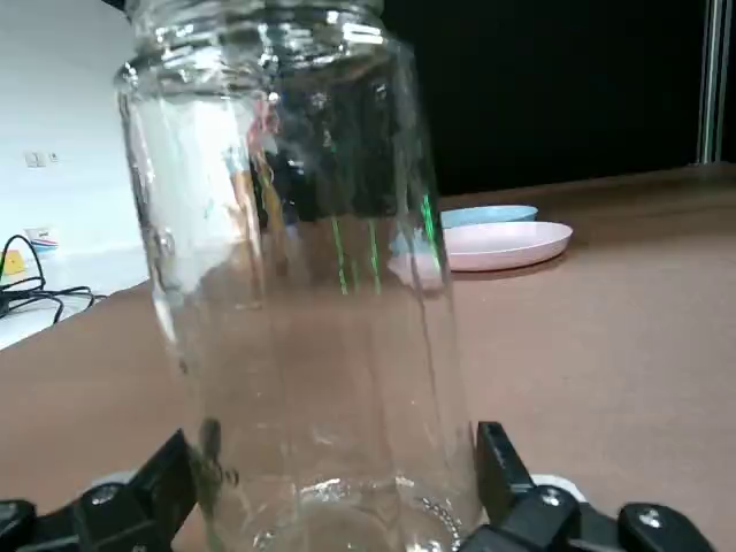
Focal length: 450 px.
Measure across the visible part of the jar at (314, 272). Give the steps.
Actual size ~ 7.5 cm
Edge pixels: (155, 296), (444, 253)
Size in the image = sqrt((444 - 155)**2 + (296 - 253)**2) = 292 px
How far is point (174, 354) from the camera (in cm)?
11.0
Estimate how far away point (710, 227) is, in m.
0.50
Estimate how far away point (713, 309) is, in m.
0.29
